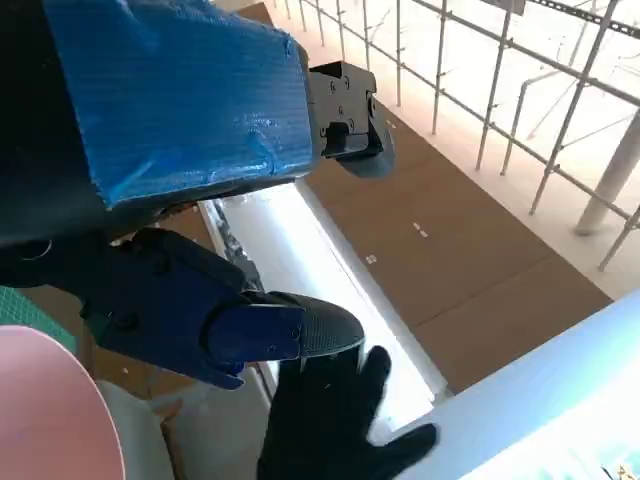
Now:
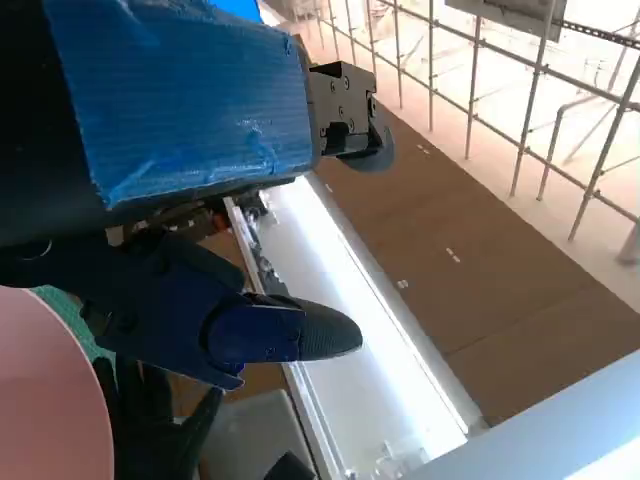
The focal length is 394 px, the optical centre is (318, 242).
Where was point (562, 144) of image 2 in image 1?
[525, 119]
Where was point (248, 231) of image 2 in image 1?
[215, 209]
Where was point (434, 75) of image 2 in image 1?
[401, 48]
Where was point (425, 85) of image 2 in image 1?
[393, 59]
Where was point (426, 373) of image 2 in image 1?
[394, 346]
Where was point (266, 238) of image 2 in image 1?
[234, 216]
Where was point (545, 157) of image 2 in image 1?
[509, 132]
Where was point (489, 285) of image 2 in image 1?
[455, 258]
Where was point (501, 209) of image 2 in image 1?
[466, 184]
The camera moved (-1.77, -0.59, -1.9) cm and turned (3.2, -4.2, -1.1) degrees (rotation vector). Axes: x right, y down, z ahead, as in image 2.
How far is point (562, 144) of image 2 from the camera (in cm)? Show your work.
Match in image 1: (525, 119)
Lens distortion: small
Corrected for the turn = (525, 119) rotated by (-3.2, 4.2, 1.1) degrees = (562, 142)
Disparity in y = 142 - 144 = -2 px, too small to triangulate
Depth ≈ 271.2 cm
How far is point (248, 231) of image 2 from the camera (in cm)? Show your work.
Match in image 1: (215, 209)
Lens distortion: small
Corrected for the turn = (215, 209) rotated by (-3.2, 4.2, 1.1) degrees = (246, 230)
Disparity in x = 246 - 248 = -2 px, too small to triangulate
Depth ≈ 300.7 cm
